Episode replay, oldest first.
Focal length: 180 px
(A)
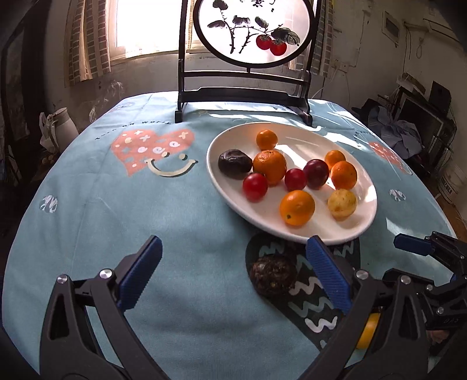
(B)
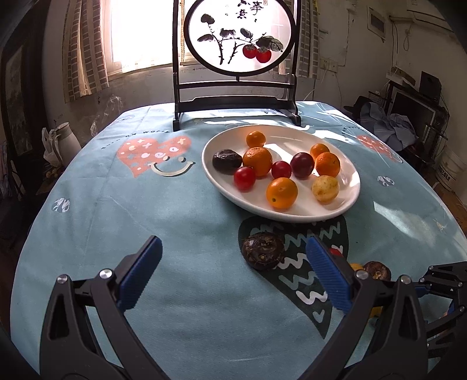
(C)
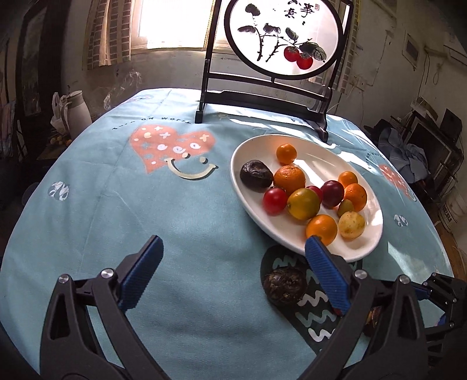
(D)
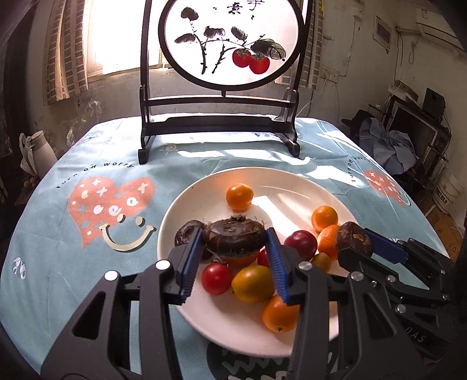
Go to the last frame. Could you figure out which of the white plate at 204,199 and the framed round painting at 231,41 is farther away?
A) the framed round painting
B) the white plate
A

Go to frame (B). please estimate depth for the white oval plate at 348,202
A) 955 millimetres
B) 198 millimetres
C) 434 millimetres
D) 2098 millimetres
B

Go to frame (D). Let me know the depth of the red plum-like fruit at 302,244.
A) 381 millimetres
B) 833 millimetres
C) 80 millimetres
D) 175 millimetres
D

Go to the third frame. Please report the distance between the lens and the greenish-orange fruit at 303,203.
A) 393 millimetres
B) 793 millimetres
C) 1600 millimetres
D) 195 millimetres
D

